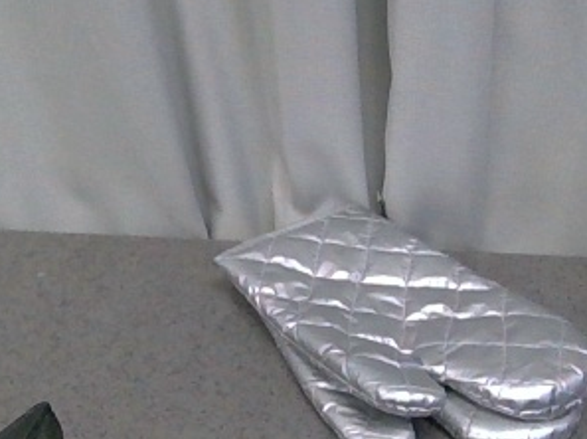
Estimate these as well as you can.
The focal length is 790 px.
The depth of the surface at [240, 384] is 53.5 centimetres.
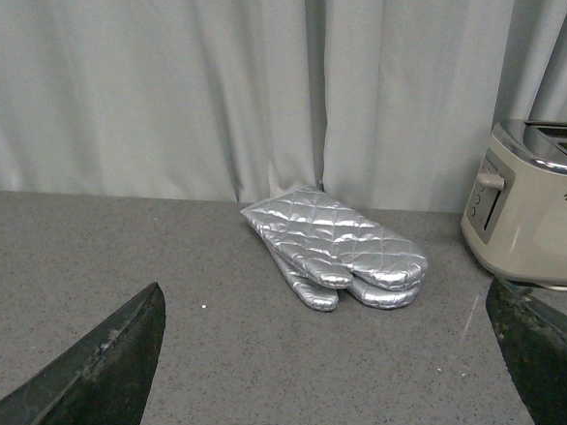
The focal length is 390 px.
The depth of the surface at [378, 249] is 52.4 centimetres.
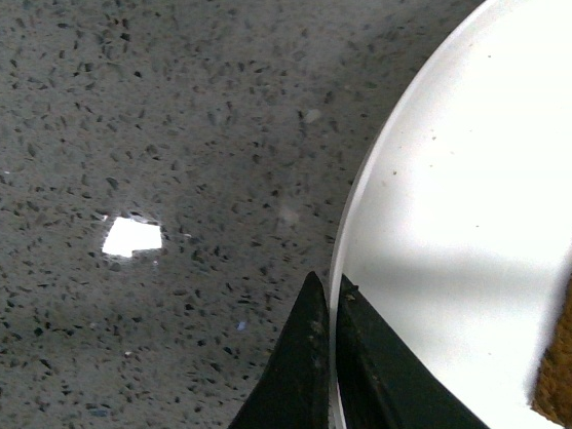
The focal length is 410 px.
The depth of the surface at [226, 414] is 11.9 centimetres.
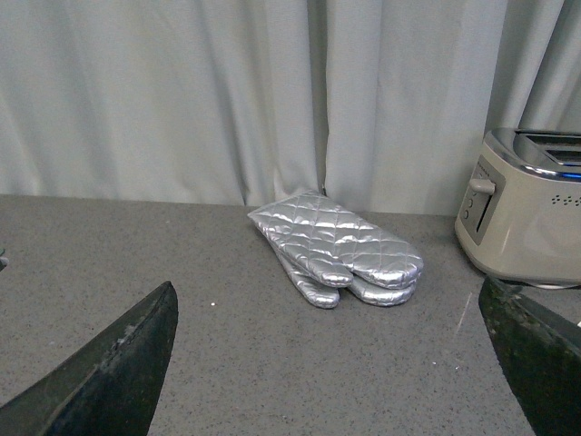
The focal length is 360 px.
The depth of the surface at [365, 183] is 66.2 centimetres.
